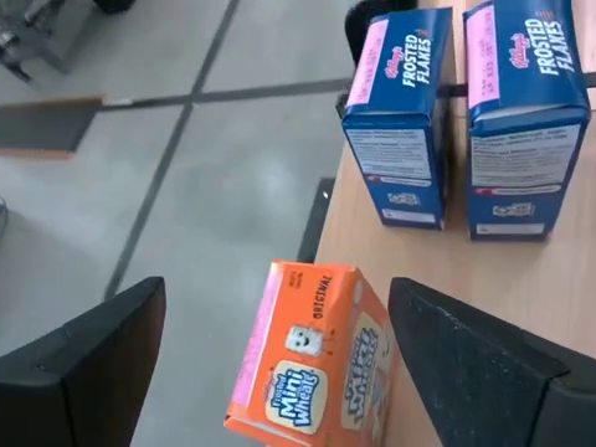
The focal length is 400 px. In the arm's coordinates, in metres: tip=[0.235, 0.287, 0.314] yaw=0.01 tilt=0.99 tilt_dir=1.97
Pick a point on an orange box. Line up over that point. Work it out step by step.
Orange box: pixel (312, 360)
Where the gripper would land: (349, 345)
Gap right in the picture ≈ -0.012 m
Gap up in the picture ≈ -0.006 m
Picture right, in the arm's axes = (cos(yaw), sin(yaw)) = (cos(0.01), sin(0.01)) = (1.000, 0.010)
Picture up, in the arm's axes = (-sin(yaw), cos(yaw)) = (-0.010, 1.000)
Move = gap right × picture right + gap up × picture up = -0.012 × (1.000, 0.010) + (-0.006) × (-0.010, 1.000) = (-0.012, -0.006) m
Goal = tip + move = (0.235, 0.287) + (-0.012, -0.006) = (0.223, 0.281) m
Length of the move = √((-0.012)² + (-0.006)²) = 0.013 m
Lined up before moving (within 0.02 m)? 0.013 < 0.02, so yes
